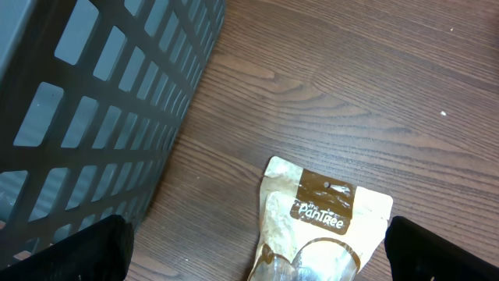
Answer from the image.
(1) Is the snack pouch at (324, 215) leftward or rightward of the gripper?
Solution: Right
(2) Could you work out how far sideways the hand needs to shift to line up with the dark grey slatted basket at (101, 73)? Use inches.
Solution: Left: 2.9 inches
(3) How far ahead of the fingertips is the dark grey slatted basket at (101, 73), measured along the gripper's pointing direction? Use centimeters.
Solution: Around 5.6 centimeters
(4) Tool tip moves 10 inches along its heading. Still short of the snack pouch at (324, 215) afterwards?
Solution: No
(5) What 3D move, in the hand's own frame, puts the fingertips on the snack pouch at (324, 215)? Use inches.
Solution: Right: 3.5 inches / down: 5.5 inches / forward: 6.3 inches
